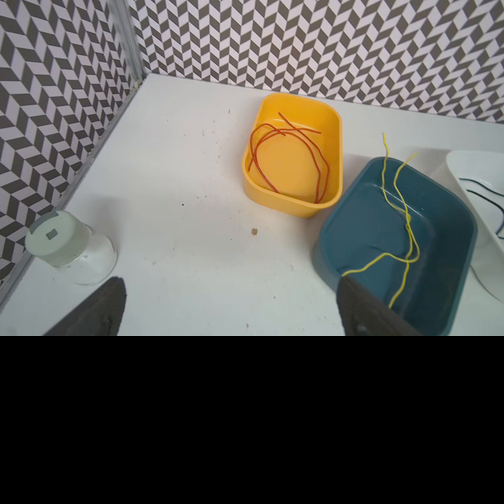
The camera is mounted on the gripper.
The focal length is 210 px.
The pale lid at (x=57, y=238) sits 24.4cm from the gripper's fingertips.
